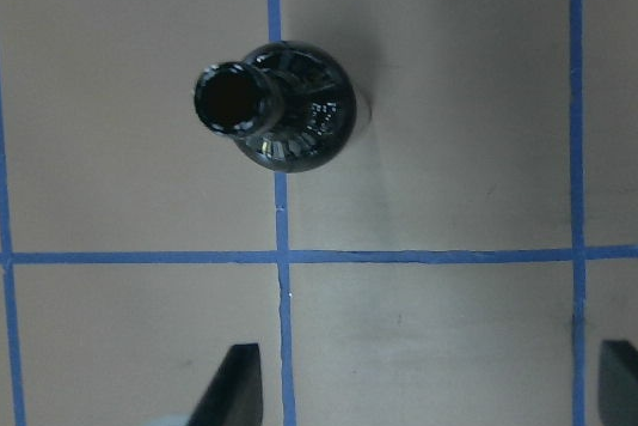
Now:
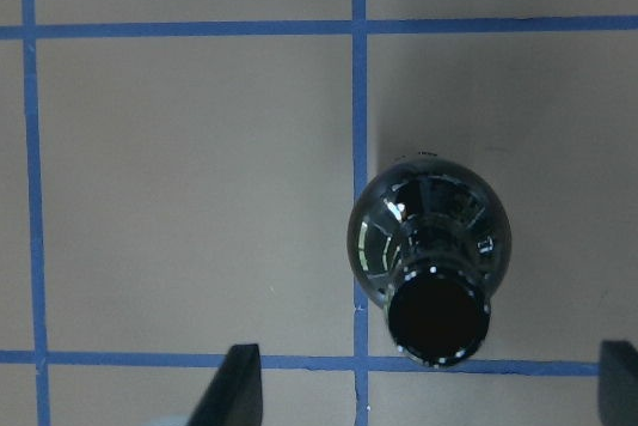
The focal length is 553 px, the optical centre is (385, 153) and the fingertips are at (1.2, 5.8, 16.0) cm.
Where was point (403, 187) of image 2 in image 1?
[268, 57]
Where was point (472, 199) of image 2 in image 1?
[325, 75]
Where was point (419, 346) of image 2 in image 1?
[221, 117]
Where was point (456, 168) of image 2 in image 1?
[323, 53]
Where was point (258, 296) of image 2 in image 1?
[193, 199]
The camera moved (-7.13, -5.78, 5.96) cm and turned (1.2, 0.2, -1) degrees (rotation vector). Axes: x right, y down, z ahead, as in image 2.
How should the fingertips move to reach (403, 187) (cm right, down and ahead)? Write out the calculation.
In image 1: (268, 57)
Lens distortion: small
Corrected for the turn = (268, 57) rotated by (-1.2, -0.2, 1) degrees = (268, 67)
Disparity in x = 268 − 403 = -135 px
Pixels from centre = 268 − 385 = -117 px
Depth = (focal length × move right − pixels from centre × move ahead) / disparity = (553 × (-7.13) − (-117) × 5.96) / (-135) = (-3942.89 − (-697.32)) / (-135) = -3245.57 / (-135) = 24.0 cm
Right of the camera = (x − centre x) × depth / focal length = (403 − 385) × 24.0 / 553 = 0.8 cm
Down from the camera = (y − centre y) × depth / focal length = (187 − 153) × 24.0 / 553 = 1.5 cm
Offset = (right, down, depth) − fingertips = (0.8, 1.5, 24.0) − (1.2, 5.8, 16.0) = (-0.4, -4.3, 8.0) cm
Would closing now pinch that exact spot? no
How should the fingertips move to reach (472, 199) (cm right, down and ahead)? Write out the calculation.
In image 1: (325, 75)
Lens distortion: small
Corrected for the turn = (325, 75) rotated by (-1.2, -0.2, 1) degrees = (324, 86)
Disparity in x = 324 − 472 = -148 px
Pixels from centre = 324 − 385 = -61 px
Depth = (focal length × move right − pixels from centre × move ahead) / disparity = (553 × (-7.13) − (-61) × 5.96) / (-148) = (-3942.89 − (-363.56)) / (-148) = -3579.33 / (-148) = 24.2 cm
Right of the camera = (x − centre x) × depth / focal length = (472 − 385) × 24.2 / 553 = 3.8 cm
Down from the camera = (y − centre y) × depth / focal length = (199 − 153) × 24.2 / 553 = 2.0 cm
Offset = (right, down, depth) − fingertips = (3.8, 2.0, 24.2) − (1.2, 5.8, 16.0) = (2.6, -3.8, 8.2) cm
Would closing now pinch that exact spot? no
